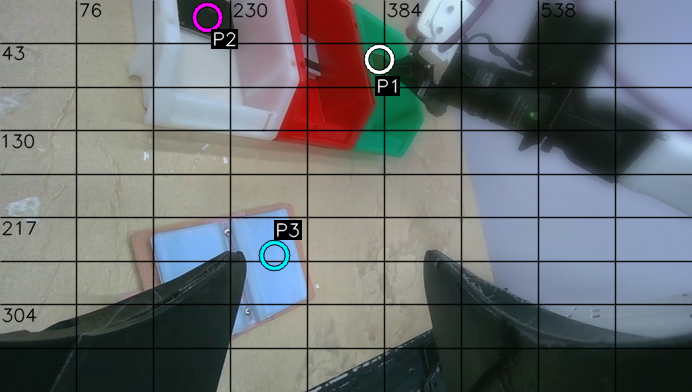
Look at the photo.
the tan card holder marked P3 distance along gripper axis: 10.9 cm.
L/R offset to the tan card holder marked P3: Left by 6.7 cm.
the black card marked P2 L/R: Left.
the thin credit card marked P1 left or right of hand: Right.
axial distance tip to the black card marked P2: 29.4 cm.
